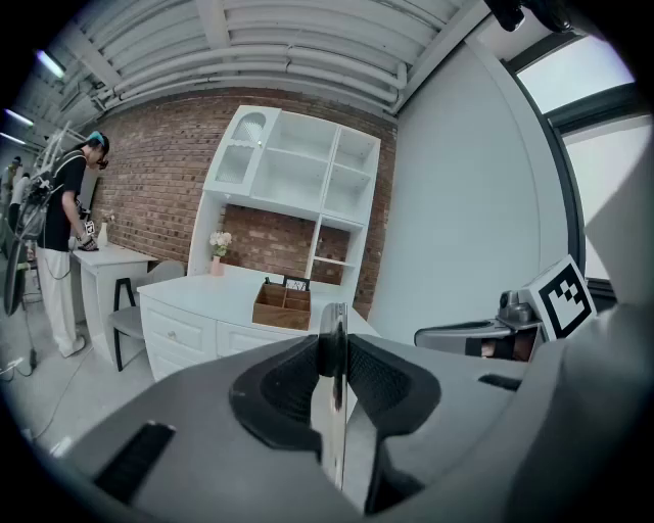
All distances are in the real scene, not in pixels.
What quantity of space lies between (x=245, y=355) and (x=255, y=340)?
49.9cm

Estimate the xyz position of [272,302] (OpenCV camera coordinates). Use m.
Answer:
(-0.222, 0.169, 0.580)

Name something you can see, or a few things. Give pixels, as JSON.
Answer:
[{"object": "container", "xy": [283, 304]}]

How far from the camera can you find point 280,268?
1120mm

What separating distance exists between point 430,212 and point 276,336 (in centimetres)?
105.2

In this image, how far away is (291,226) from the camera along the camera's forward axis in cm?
111.9

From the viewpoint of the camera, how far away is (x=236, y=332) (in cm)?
45.5

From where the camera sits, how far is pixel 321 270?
1182 mm

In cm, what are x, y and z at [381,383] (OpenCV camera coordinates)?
(2.9, 6.8, 6.9)

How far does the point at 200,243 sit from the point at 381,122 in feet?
6.364

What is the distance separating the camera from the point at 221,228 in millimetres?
1017

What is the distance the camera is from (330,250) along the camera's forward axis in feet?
3.892

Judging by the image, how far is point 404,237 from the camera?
1047 mm

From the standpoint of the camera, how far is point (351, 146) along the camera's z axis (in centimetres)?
100.9

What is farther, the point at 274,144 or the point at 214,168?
the point at 274,144

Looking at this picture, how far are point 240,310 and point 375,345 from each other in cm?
61.1

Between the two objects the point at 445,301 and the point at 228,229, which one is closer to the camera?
the point at 445,301

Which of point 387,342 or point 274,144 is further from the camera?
point 274,144
